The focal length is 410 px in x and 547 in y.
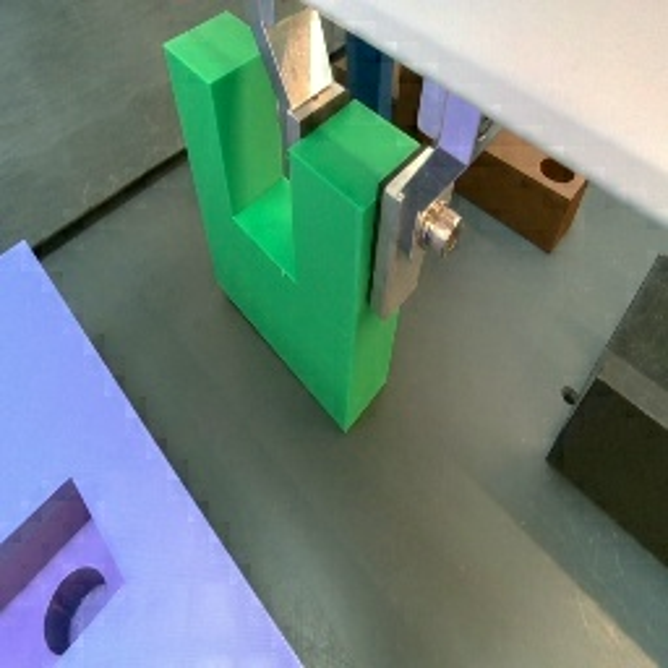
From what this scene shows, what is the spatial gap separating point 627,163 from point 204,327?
0.20 metres

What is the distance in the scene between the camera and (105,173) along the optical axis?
26.8 centimetres

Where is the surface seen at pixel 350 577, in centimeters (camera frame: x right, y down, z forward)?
(1.0, 7.1, 15.9)

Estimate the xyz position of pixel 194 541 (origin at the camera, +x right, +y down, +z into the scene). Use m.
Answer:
(-0.037, 0.043, 0.115)

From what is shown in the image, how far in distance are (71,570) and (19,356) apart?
6.2cm

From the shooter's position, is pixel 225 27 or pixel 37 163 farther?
pixel 37 163

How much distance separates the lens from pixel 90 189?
0.863 ft

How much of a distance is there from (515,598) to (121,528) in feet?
0.46

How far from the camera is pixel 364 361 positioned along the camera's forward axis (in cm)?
16.7

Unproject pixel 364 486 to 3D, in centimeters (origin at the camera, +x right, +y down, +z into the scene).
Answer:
(1.6, 4.9, 17.7)

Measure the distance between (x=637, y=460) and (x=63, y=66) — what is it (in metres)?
0.34

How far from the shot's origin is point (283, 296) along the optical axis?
177 mm

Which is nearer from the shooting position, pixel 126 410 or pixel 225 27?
pixel 126 410

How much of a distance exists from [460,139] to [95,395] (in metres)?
0.13

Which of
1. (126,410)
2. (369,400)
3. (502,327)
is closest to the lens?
(126,410)

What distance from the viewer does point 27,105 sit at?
0.24 meters

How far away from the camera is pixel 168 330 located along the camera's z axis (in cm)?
22.3

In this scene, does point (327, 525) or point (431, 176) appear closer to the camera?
point (431, 176)

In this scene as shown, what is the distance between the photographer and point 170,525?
117 millimetres

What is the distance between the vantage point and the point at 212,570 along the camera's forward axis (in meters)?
0.11

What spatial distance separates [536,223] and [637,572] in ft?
0.47

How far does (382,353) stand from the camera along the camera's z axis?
180 millimetres

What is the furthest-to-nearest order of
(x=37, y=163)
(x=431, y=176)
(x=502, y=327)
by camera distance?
(x=37, y=163)
(x=502, y=327)
(x=431, y=176)
